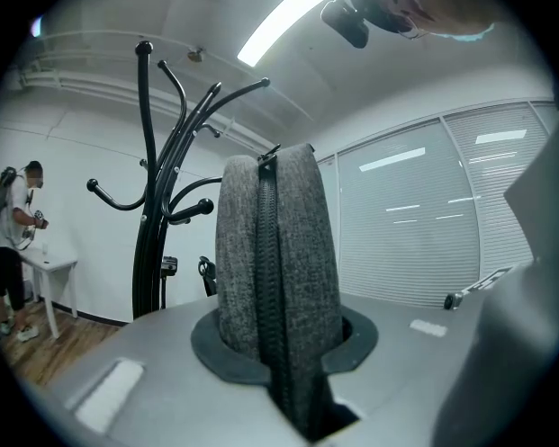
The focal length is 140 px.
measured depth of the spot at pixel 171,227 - 1375 mm.
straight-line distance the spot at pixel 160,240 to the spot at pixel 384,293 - 1258 mm.
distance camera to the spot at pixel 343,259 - 1107 mm.
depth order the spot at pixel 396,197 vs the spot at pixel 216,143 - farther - The spot at pixel 216,143.
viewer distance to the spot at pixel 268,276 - 67 mm.
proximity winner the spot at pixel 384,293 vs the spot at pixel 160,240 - The spot at pixel 160,240.
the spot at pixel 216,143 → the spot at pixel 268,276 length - 2369 mm.
